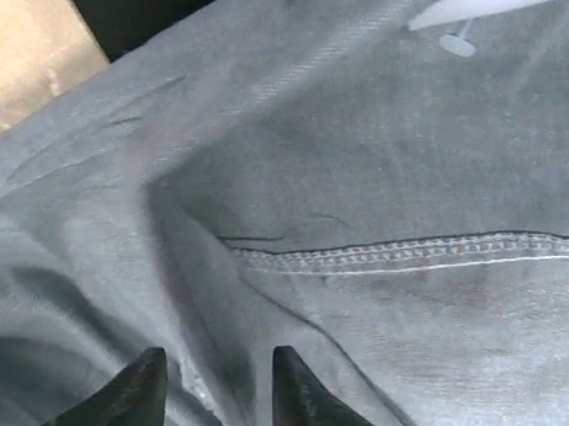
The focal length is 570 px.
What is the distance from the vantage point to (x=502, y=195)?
0.452 feet

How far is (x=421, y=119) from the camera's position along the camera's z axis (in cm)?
13.2

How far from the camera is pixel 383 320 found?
170 millimetres

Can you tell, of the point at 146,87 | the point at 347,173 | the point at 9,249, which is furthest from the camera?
the point at 9,249

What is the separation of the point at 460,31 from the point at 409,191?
40 millimetres

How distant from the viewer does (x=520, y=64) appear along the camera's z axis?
12.3 centimetres

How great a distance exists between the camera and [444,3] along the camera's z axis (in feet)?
0.367

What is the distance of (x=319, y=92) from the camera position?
131 millimetres

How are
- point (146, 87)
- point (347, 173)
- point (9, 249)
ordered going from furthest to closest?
point (9, 249), point (347, 173), point (146, 87)

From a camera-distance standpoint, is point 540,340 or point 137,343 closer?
point 540,340

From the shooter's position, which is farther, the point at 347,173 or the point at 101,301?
the point at 101,301

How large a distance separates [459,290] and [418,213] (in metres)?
0.027

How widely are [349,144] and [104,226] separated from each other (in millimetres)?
69

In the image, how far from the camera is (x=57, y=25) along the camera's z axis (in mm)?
167

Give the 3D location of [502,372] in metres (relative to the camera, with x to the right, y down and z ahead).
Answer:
(0.065, 0.048, 0.169)

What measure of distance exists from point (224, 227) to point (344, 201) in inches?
1.31

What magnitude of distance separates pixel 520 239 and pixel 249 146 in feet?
0.235

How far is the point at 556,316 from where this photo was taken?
15.5cm

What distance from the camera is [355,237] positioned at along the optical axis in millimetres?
155

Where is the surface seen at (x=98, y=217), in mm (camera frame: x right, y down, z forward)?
(-50, 1, 149)

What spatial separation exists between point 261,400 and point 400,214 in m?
0.075

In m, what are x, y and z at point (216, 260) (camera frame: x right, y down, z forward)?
(-0.019, 0.014, 0.159)

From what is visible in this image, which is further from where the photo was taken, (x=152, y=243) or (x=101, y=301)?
(x=101, y=301)
